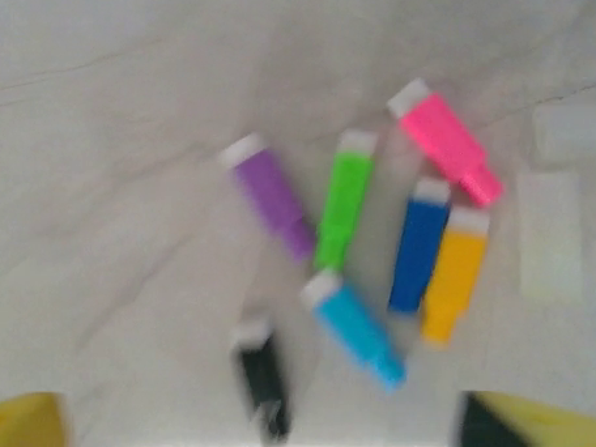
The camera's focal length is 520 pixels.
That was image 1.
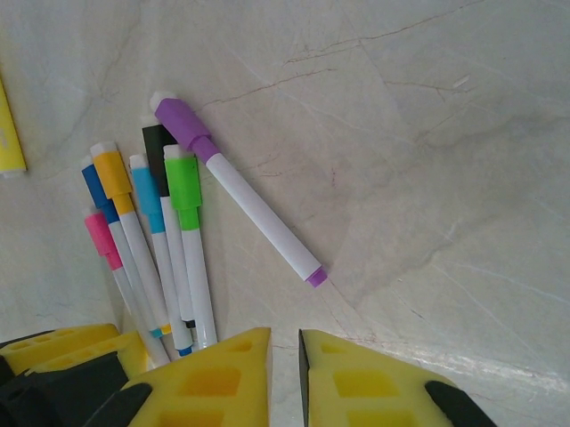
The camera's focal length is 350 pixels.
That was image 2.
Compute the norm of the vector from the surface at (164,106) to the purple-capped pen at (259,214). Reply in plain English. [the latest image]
Straight line: 6.6 centimeters.
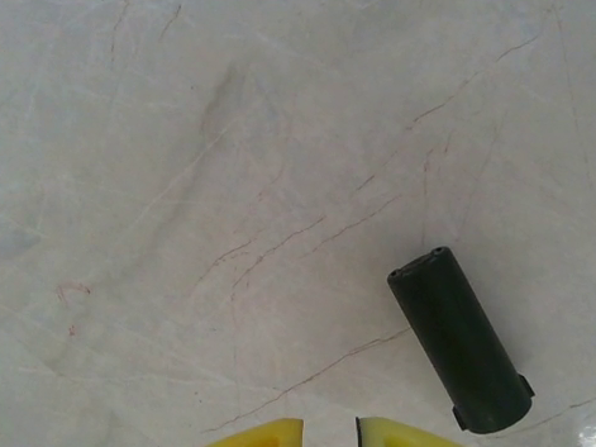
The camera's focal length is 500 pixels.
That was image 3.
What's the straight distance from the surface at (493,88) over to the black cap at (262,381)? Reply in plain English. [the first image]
approx 11.5 centimeters
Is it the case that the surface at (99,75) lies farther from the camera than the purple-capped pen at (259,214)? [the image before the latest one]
Yep
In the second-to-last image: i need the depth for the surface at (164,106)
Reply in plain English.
The camera is 15.7 centimeters from the surface at (164,106).
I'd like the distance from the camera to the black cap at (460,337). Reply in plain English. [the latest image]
The depth is 9.8 centimeters.
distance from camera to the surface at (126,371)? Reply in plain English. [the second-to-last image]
Its depth is about 18.3 centimeters.
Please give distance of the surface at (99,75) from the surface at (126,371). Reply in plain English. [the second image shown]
Estimated: 16.2 centimeters.
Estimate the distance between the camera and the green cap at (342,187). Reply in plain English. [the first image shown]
Estimated at 15.5 centimeters.
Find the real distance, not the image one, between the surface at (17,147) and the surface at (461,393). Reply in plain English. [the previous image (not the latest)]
Looks like 29.5 centimeters.
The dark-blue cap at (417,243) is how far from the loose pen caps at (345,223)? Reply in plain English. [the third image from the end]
It comes to 2.2 centimeters.
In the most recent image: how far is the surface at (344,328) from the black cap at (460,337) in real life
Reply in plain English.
About 2.9 centimeters apart.
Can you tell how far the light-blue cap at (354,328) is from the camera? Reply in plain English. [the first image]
I'd estimate 16.1 centimeters.
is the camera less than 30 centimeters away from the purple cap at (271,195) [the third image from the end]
Yep
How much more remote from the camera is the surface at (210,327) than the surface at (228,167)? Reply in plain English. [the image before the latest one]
Just about 2.9 centimeters.
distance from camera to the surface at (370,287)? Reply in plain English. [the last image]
11.4 centimeters from the camera.
